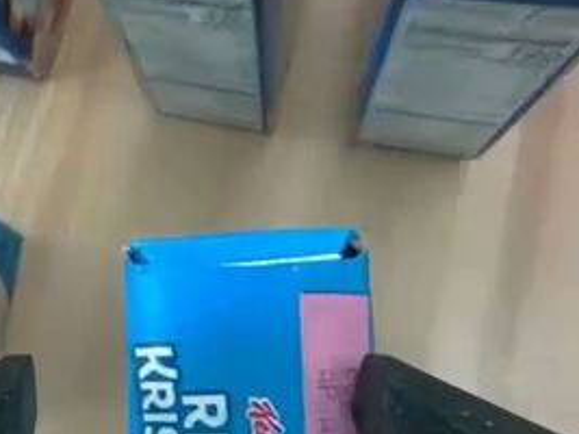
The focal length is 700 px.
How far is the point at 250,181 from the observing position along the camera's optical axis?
9.58 inches

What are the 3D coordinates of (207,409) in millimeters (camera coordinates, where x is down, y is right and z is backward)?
(30, -13, -108)

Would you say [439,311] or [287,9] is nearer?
[287,9]

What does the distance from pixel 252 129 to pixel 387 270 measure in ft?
0.213

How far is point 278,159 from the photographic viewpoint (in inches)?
9.66

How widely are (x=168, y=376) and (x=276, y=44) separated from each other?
0.119 metres

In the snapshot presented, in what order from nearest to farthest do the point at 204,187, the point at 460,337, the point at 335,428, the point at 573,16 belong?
the point at 335,428 < the point at 573,16 < the point at 204,187 < the point at 460,337

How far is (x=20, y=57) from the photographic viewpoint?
0.228 meters

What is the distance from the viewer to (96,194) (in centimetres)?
24.1

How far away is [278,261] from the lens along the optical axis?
0.377 ft

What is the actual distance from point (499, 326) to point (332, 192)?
8.7 cm

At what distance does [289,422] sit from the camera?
0.357 feet

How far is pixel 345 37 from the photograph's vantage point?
0.255m

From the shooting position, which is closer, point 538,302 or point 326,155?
point 326,155

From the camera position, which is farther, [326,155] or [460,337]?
[460,337]

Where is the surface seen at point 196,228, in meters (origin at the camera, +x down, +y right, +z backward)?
(0.004, -0.032, -0.239)

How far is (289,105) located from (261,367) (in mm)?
152

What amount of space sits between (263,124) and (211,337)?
0.137 m

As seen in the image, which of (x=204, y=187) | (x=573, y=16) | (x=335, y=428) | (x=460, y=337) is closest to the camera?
(x=335, y=428)

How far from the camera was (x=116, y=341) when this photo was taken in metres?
0.230

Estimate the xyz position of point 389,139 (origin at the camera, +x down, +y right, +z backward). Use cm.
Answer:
(-2.4, 3.0, -23.5)

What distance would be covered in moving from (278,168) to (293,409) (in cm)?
14.3

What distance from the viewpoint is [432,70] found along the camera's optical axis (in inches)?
7.12
